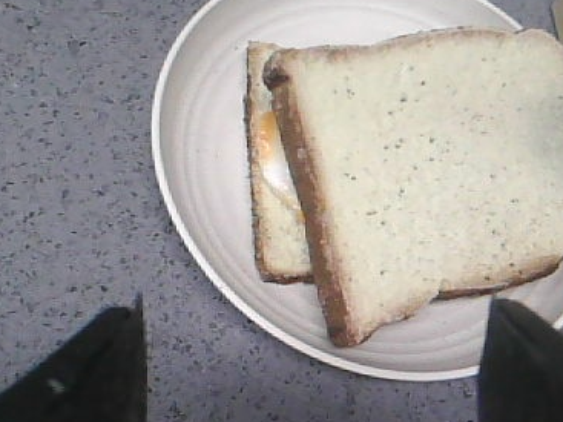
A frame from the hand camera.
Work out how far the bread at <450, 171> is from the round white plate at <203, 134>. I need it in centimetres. Best guess: 10.6 cm.
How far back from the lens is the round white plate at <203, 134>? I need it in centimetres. I'd estimate 32.3 cm.
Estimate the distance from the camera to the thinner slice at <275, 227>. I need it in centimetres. It's roughly 29.9 cm from the lens.
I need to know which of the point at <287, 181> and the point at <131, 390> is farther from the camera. It would be the point at <287, 181>.
